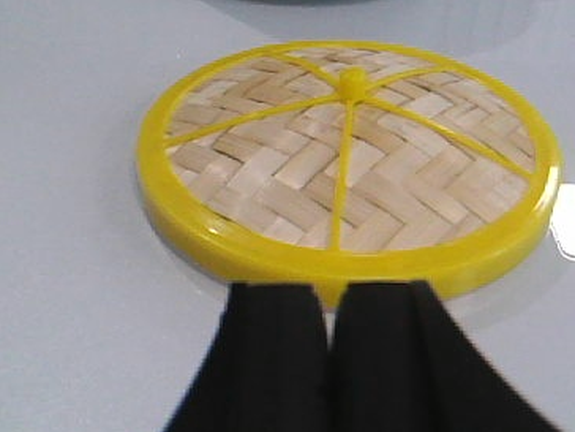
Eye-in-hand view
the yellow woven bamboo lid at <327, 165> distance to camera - 0.360 meters.
